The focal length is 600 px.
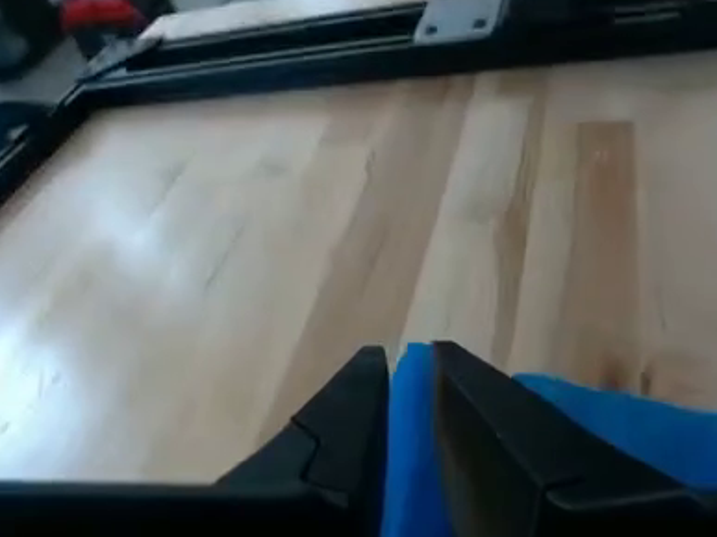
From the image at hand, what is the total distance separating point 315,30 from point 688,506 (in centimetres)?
45.7

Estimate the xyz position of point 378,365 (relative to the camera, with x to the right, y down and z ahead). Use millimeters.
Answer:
(3, 15, 93)

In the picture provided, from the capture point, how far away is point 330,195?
328 millimetres

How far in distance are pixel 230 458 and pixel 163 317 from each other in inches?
3.76

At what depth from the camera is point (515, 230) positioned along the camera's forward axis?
0.273 m

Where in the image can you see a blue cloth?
[408, 389]

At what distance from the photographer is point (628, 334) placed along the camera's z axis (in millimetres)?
220

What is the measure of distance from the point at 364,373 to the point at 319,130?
0.309 meters

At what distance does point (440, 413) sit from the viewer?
9.5 centimetres

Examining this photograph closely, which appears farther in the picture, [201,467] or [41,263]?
[41,263]

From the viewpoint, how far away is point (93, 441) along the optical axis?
25.2 cm

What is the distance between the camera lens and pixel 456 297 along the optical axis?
25.4cm

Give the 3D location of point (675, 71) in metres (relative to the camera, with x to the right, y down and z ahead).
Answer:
(0.172, -0.107, 0.325)

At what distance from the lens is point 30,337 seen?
312 mm

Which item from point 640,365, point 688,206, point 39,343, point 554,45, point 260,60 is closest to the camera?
point 640,365

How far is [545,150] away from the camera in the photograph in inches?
12.07

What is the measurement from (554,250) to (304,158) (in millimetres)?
168

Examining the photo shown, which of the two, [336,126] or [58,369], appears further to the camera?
[336,126]
